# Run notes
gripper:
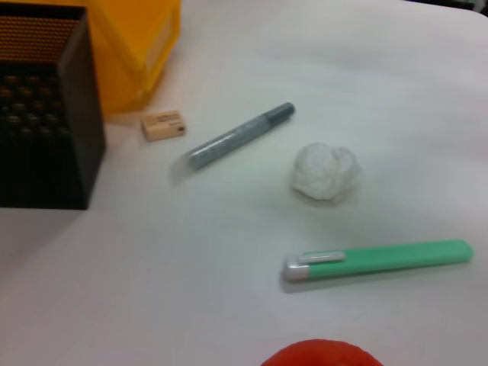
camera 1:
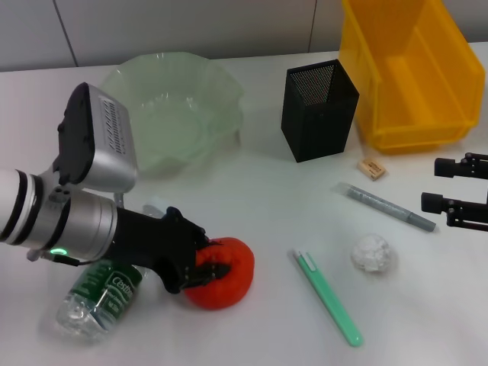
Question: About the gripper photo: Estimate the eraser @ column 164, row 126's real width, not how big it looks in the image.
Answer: Approximately 2 cm.

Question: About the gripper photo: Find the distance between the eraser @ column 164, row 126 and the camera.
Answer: Approximately 37 cm.

